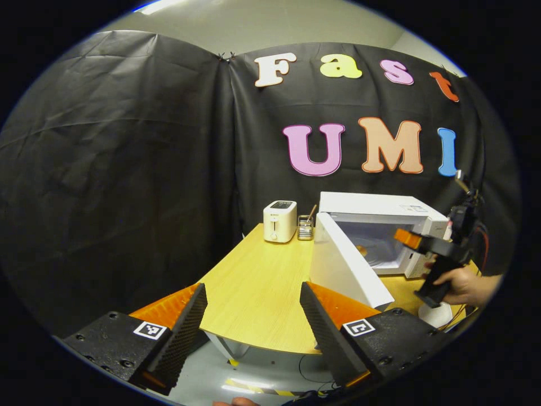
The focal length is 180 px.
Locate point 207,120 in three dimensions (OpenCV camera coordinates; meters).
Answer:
(-0.274, -0.422, 0.697)

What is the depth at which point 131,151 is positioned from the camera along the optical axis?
1.323ft

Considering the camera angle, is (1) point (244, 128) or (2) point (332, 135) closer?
(2) point (332, 135)

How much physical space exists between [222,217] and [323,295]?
80.9 cm

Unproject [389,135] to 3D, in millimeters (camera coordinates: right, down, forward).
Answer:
(578, -363, 670)

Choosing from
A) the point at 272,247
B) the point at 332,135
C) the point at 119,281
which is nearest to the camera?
the point at 119,281

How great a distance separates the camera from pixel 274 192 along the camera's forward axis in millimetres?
944

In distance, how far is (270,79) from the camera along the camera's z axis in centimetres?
78.8

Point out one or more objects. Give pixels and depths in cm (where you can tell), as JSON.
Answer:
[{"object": "cream two-slot toaster", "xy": [280, 221], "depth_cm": 68.0}, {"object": "small wire rack", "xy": [306, 228]}, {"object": "white boxy microwave oven", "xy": [380, 225]}, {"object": "light wooden table", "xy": [257, 287], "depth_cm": 45.1}]

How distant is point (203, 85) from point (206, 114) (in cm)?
18.4

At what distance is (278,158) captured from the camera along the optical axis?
0.895m

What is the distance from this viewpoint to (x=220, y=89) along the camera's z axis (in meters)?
0.761

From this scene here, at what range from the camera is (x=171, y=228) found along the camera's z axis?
570mm

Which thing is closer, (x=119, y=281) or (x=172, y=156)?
(x=119, y=281)

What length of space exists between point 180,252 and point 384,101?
4.016 feet

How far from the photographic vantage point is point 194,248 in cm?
67.6

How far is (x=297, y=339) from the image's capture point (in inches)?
10.60

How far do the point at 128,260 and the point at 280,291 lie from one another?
1.564 ft
